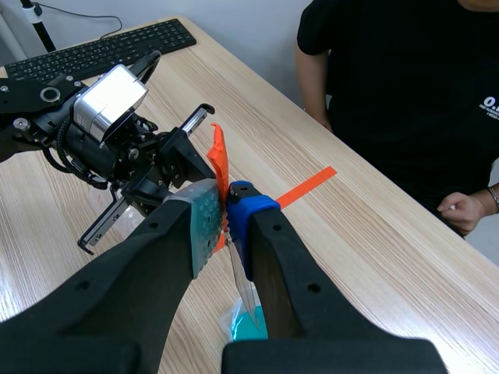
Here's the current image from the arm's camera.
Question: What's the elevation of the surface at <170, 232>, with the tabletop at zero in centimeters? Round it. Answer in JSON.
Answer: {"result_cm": 34}

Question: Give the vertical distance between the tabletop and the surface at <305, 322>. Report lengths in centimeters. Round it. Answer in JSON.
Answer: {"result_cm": 36}

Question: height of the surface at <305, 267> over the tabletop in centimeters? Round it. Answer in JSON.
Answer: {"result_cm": 35}

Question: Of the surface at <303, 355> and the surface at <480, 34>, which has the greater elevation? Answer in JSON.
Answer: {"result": "surface at <303, 355>"}

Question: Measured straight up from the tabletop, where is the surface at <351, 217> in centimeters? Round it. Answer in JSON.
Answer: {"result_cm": 0}

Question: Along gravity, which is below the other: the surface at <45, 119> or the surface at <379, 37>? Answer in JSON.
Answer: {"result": "surface at <379, 37>"}

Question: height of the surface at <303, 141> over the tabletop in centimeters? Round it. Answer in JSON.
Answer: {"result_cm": 0}

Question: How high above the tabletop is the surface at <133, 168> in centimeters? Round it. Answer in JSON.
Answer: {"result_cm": 22}

